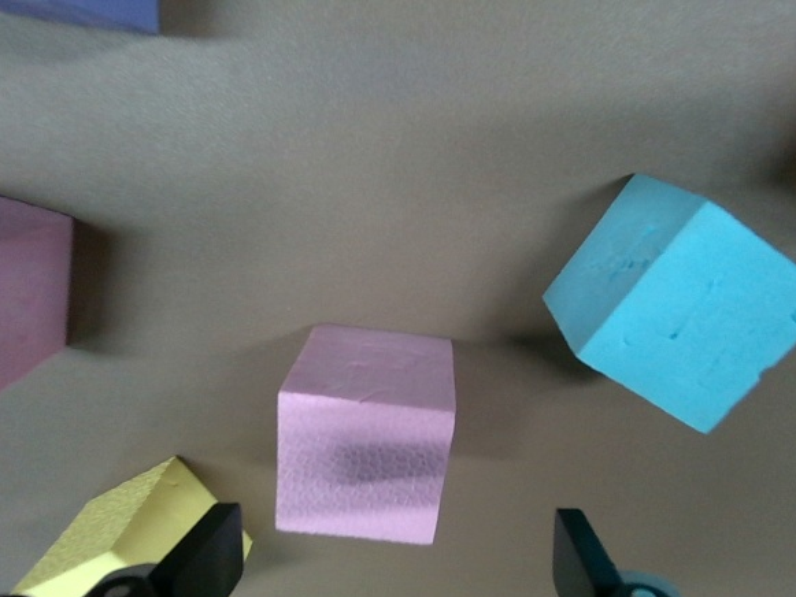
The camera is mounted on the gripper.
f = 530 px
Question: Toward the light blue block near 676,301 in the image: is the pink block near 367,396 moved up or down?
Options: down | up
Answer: up

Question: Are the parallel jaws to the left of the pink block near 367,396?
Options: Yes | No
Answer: No

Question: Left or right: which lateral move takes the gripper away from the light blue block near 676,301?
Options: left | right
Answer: left

